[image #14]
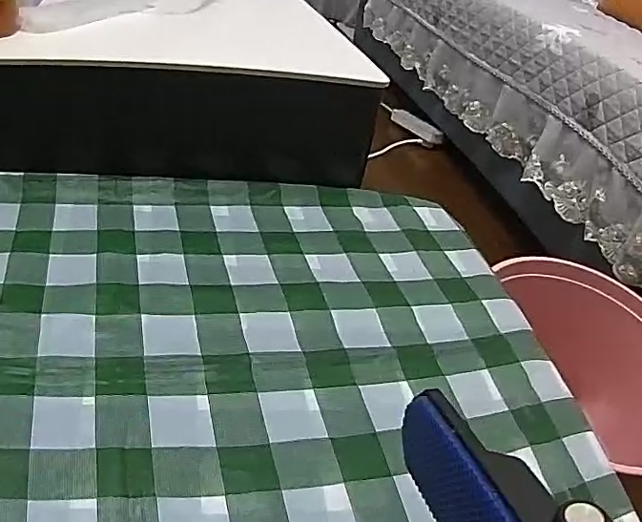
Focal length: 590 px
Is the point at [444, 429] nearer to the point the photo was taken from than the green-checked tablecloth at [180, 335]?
Yes.
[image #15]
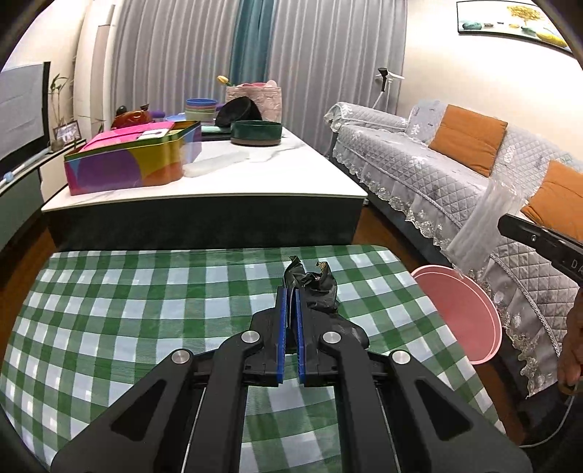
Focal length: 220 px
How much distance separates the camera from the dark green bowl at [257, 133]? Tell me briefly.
It's 20.5 in away.
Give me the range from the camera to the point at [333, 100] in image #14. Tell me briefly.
Approximately 17.3 in.
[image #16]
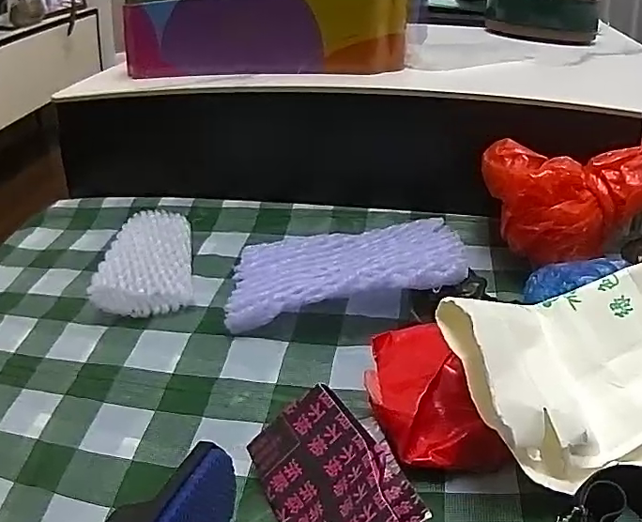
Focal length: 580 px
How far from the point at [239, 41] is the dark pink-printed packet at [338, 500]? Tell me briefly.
Around 14.1 in, point to point.
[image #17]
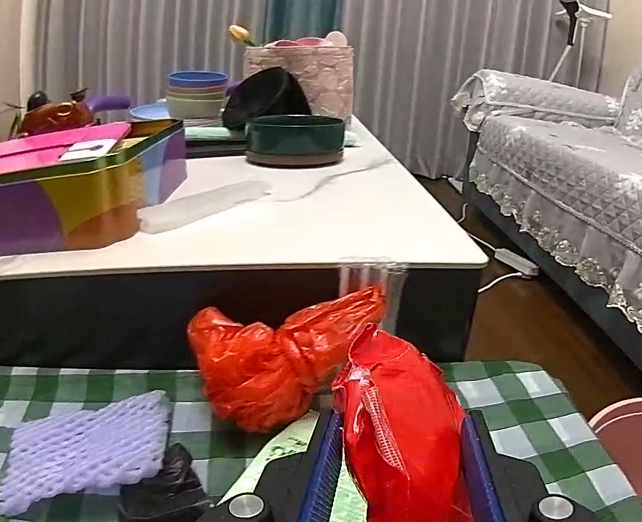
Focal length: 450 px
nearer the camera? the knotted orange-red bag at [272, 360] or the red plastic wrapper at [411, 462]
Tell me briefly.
The red plastic wrapper, by the look of it.
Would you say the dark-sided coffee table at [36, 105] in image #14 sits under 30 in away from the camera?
Yes.
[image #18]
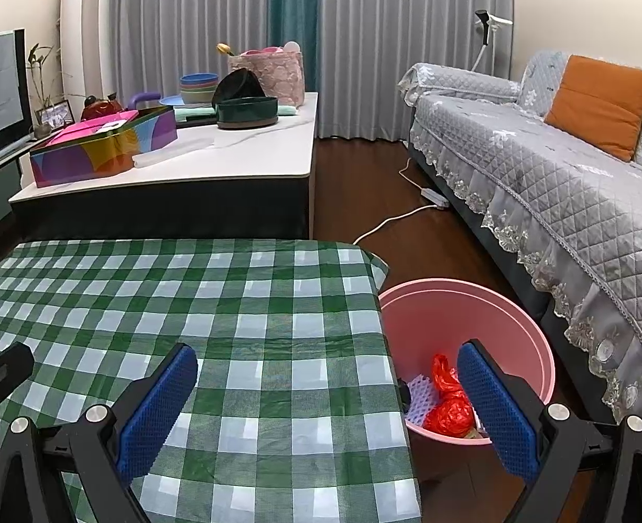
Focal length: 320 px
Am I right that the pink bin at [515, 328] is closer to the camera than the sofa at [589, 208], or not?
Yes.
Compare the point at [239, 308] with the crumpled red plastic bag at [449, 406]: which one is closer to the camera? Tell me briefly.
The point at [239, 308] sits closer.
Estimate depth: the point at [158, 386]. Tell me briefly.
3.2 in or so.
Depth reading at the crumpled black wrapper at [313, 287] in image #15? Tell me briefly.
Estimated at 5.7 in.
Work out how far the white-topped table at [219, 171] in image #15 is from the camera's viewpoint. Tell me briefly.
It's 14.0 in away.
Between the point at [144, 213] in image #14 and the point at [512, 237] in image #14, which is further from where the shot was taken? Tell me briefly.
The point at [512, 237] in image #14, I'd say.
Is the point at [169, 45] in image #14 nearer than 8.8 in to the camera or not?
No.
